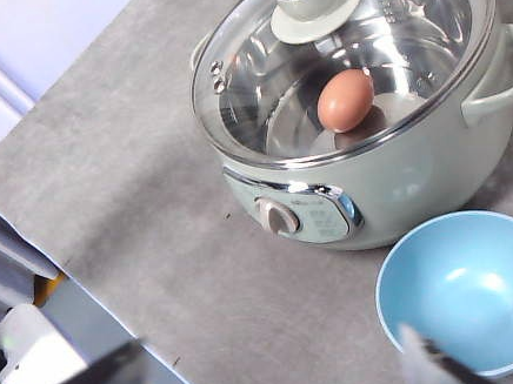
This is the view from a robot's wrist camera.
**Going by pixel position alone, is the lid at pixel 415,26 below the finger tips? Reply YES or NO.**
NO.

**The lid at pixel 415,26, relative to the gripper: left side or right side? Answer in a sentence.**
With respect to the fingers, the lid at pixel 415,26 is located on the right.

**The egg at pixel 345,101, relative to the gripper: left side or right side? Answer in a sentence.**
With respect to the fingers, the egg at pixel 345,101 is located on the right.

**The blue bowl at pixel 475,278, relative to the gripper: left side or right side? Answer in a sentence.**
With respect to the fingers, the blue bowl at pixel 475,278 is located on the right.

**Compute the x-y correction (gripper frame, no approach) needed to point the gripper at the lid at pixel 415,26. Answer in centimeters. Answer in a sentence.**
It's 11.7 cm right and 8.4 cm up in the gripper's frame.

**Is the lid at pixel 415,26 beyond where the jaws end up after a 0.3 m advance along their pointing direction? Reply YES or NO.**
YES.

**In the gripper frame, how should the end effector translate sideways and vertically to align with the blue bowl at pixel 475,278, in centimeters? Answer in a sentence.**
It's 14.6 cm right and 9.2 cm down in the gripper's frame.

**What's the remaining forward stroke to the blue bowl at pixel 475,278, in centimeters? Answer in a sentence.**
Moving straight along its axis, the tool tip reaches the level of the blue bowl at pixel 475,278 after 24.3 cm.

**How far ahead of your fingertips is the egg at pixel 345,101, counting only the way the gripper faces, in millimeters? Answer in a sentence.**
In the pointing direction, the distance still to close between the jaws and the egg at pixel 345,101 is 340 mm.

